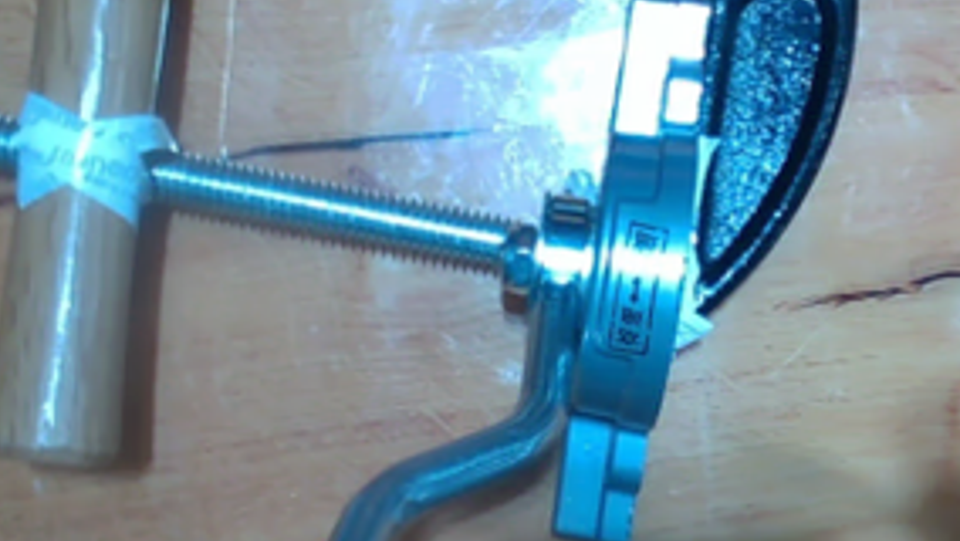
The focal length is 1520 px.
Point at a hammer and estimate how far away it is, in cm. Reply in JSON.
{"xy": [52, 404], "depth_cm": 38.9}
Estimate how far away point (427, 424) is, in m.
0.445
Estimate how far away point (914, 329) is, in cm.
44.0
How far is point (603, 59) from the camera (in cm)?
44.6
